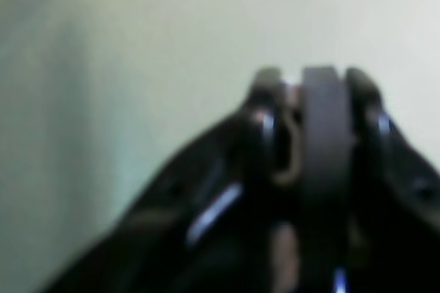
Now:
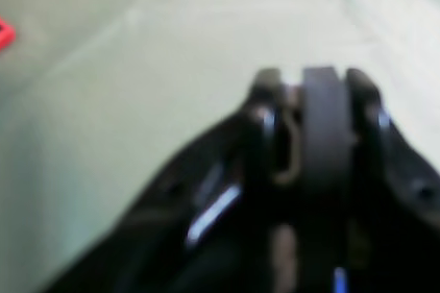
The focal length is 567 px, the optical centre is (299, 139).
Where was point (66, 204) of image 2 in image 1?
[114, 112]
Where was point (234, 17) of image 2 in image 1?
out of view
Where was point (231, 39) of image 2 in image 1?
out of view
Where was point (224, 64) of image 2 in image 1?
out of view
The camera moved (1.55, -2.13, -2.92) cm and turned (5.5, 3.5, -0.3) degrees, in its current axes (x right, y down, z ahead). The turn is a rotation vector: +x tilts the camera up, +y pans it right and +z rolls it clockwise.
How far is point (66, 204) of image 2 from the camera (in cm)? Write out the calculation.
Same point in image 1: (114, 112)
Lens distortion: small
Without the rotation = (114, 112) rotated by (-5.5, -3.5, 0.3) degrees = (75, 165)
Shift in y = 165 - 204 = -39 px
Pixels from centre = 165 - 139 = 26 px
Depth = (focal length × move down - pixels from centre × move ahead) / shift = (567 × (-2.13) - 26 × (-2.92)) / (-39) = (-1207.71 - (-75.92)) / (-39) = -1131.79 / (-39) = 29.0 cm
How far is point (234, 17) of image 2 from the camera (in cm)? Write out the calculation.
Same point in image 1: out of view, so can't triangulate
Depth by eye ≈ 39.3 cm
